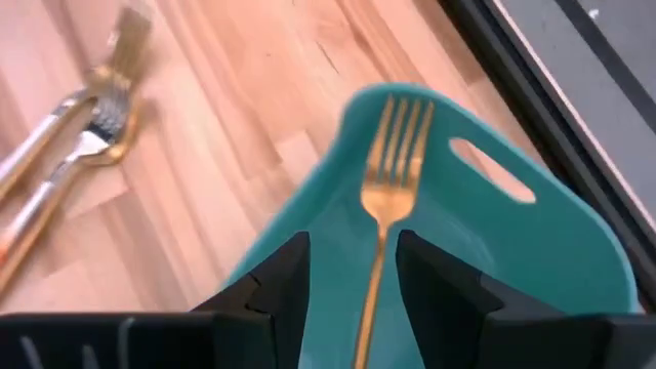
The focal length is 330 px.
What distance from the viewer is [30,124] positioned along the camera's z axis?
0.220 meters

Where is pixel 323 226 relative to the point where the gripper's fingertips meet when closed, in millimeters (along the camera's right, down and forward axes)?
(-12, 6, 100)

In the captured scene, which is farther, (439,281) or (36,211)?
(36,211)

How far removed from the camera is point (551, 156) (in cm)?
22.4

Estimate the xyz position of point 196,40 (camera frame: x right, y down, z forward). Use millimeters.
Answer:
(-91, -104, 234)

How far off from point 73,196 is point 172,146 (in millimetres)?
70

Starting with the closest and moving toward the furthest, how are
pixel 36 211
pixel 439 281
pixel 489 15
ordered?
1. pixel 439 281
2. pixel 36 211
3. pixel 489 15

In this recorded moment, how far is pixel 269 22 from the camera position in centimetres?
23.8

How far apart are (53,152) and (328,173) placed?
7.27 inches

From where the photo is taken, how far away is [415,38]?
24.0 centimetres

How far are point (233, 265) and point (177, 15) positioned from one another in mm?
181

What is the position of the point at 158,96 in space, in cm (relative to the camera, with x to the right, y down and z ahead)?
(-11.4, -6.1, 22.6)

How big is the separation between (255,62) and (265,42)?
17 mm

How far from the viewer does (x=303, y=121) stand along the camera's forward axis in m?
0.226

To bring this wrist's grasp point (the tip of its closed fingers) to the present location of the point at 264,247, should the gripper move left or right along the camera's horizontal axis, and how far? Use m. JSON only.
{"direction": "left", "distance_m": 0.040}

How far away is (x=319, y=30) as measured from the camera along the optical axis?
23.8 cm

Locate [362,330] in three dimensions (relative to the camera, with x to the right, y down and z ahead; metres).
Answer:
(0.018, 0.072, 0.167)

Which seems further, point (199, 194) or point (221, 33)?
point (221, 33)

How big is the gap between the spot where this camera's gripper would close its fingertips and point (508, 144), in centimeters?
8.4

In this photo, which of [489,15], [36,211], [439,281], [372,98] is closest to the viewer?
[439,281]

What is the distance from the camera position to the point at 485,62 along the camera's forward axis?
0.236 metres

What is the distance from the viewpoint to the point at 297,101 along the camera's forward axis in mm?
228

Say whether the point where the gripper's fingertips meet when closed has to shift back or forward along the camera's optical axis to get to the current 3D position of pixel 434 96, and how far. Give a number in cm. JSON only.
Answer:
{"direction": "forward", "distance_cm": 3.4}

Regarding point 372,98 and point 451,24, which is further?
point 451,24

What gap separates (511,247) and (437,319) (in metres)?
0.133

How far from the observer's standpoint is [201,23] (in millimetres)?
236
